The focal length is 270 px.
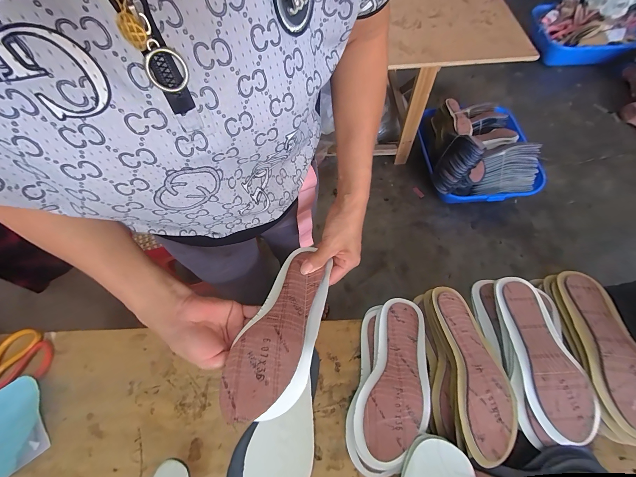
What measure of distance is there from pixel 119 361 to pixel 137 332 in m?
0.055

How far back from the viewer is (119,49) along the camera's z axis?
13.2 centimetres

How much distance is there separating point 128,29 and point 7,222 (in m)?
0.276

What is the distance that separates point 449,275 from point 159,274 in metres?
1.324

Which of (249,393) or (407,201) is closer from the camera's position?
(249,393)

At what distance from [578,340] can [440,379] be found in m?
0.222

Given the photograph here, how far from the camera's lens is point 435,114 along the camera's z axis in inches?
59.74

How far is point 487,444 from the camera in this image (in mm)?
361

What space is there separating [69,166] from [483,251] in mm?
1563

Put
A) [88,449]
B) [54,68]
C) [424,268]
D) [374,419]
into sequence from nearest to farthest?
[54,68]
[374,419]
[88,449]
[424,268]

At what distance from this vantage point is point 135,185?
18.2 cm

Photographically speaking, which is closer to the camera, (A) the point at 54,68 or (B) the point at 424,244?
(A) the point at 54,68

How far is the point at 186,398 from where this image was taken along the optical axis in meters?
0.458

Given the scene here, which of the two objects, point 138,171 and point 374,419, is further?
point 374,419

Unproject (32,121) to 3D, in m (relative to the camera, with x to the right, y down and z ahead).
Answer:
(-0.146, -0.060, 0.137)

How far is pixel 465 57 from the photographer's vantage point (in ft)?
2.674

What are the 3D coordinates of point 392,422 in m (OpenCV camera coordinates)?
(0.106, 0.263, 0.384)

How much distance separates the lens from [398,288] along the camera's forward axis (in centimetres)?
127.3

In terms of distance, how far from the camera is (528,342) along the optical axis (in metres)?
0.419

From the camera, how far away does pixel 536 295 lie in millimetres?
467

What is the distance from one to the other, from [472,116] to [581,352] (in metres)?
1.517

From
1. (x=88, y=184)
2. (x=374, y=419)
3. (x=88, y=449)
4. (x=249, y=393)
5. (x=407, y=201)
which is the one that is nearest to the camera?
(x=88, y=184)

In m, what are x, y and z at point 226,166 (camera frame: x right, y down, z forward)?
(-0.072, -0.056, 0.211)
